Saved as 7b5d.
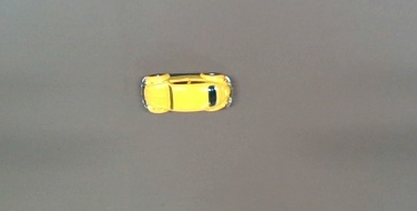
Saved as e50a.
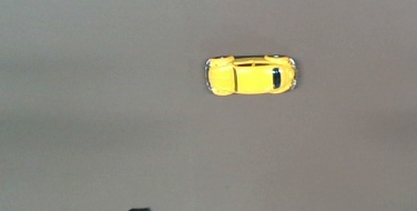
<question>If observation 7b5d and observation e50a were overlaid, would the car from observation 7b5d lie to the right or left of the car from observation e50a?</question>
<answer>left</answer>
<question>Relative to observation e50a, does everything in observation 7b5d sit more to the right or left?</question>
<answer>left</answer>
